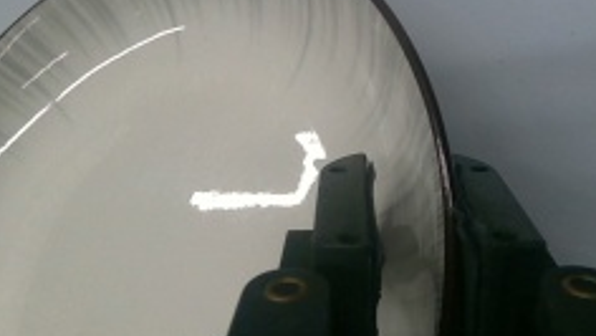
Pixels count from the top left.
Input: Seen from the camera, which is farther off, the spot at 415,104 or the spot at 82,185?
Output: The spot at 82,185
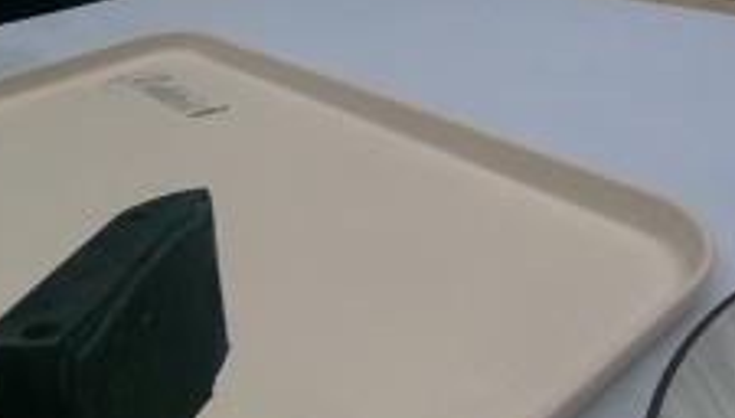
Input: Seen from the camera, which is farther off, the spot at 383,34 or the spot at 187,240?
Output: The spot at 383,34
